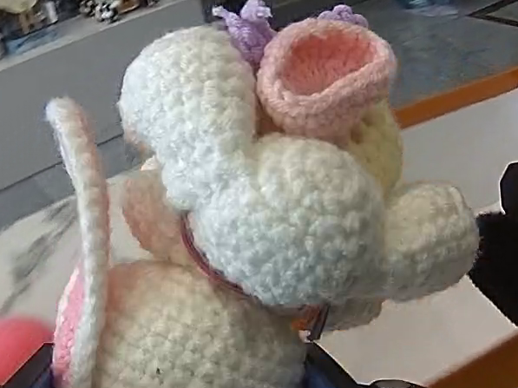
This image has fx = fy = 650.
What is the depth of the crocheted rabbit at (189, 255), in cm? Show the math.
Actual size ≈ 8.5 cm
Edge pixels: (58, 387), (391, 54)
Apparent size = sqrt((391 - 58)^2 + (387 - 54)^2) = 471 px
Depth = focal length * actual size / apparent size = 650 * 8.5 / 471 = 11.7 cm
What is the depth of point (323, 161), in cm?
10.1
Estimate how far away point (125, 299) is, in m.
0.12
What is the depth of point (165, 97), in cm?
10.6
